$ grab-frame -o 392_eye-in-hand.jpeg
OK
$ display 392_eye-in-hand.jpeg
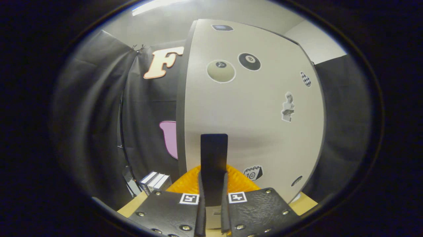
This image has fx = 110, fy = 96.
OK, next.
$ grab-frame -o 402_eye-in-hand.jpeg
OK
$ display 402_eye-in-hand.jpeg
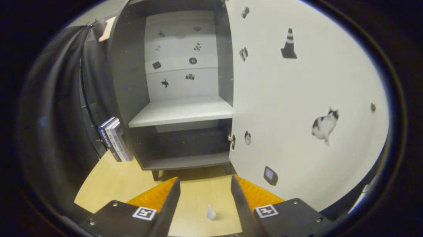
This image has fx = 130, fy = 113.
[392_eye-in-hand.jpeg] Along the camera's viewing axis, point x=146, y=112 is 49 centimetres out.
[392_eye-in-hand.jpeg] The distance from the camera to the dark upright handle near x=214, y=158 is 11 centimetres.
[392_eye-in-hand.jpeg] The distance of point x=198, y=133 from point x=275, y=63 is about 20 centimetres.
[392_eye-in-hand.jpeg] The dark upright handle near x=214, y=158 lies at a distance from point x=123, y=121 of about 63 centimetres.
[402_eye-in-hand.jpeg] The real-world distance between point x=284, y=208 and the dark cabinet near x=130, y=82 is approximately 51 centimetres.
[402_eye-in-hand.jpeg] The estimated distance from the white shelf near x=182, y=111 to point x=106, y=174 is 54 centimetres.
